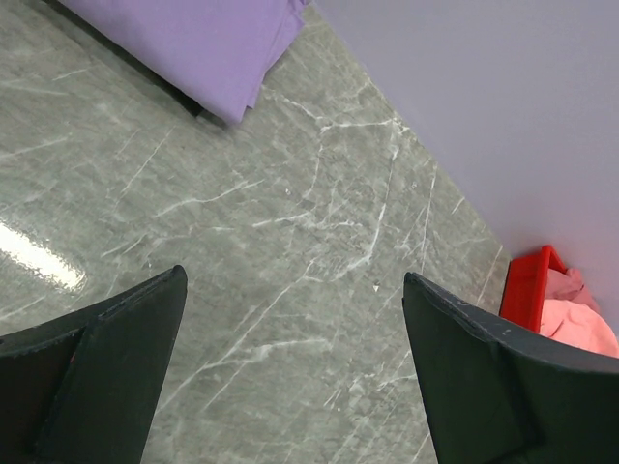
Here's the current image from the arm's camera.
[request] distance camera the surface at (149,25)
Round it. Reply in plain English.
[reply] It's 32cm away.
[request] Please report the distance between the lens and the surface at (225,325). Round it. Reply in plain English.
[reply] Approximately 37cm.
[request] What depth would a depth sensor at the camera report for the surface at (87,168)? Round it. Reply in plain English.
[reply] 32cm or so.
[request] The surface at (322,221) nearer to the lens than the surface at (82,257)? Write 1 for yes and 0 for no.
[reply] 0
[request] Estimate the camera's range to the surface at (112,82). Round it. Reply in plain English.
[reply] The surface at (112,82) sits about 34cm away.
